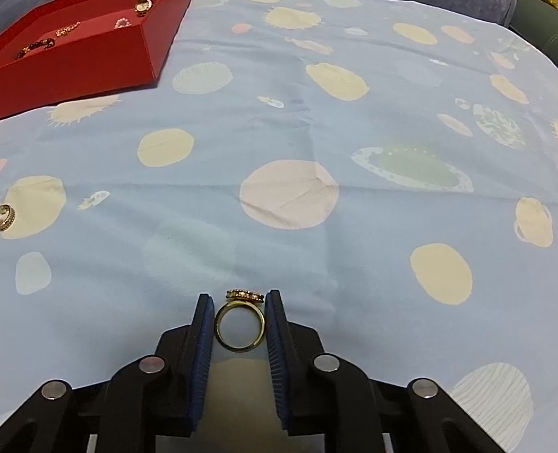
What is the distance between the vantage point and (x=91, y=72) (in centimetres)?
19.4

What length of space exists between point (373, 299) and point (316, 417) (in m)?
0.071

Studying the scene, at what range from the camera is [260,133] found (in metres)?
0.186

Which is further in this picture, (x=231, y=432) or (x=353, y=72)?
(x=353, y=72)

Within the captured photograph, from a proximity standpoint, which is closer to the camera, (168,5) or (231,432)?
(231,432)

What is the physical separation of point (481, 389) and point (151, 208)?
0.176 metres

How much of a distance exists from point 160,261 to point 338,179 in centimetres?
9.7

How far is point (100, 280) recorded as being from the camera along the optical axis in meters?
0.130

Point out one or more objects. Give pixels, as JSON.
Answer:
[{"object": "gold ring", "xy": [239, 324]}]

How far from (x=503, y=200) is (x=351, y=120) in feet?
0.357

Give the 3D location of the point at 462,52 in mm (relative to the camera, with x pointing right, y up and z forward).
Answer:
(209, 187, 283)

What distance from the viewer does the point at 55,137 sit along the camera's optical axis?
18.7 centimetres

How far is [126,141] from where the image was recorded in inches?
7.18

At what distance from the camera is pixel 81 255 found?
136 millimetres

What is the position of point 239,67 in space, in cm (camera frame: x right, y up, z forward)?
(-2.8, 12.4, 23.3)

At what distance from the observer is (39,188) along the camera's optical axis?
0.522 feet

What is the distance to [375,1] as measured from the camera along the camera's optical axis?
357 millimetres

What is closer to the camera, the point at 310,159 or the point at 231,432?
the point at 231,432
